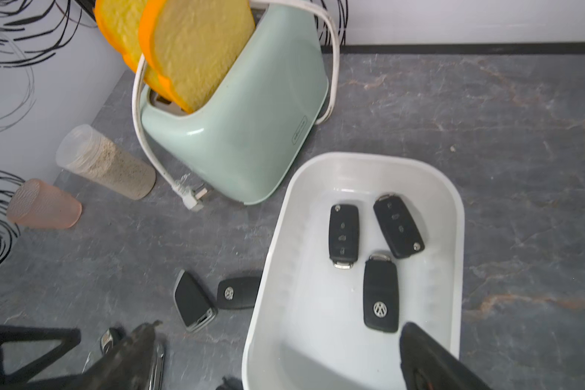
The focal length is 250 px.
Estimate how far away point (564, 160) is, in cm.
26.1
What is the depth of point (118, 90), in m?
0.60
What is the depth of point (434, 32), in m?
0.38
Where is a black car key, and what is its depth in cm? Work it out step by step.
Pixel: (398, 226)
Edge pixels: (382, 232), (412, 218)
Span in the image = sqrt((412 - 382)^2 + (232 - 218)^2) = 33 px
True span ≈ 3.5 cm
Depth = focal length * true span / span in the image = 250 * 3.5 / 33 = 26.5 cm
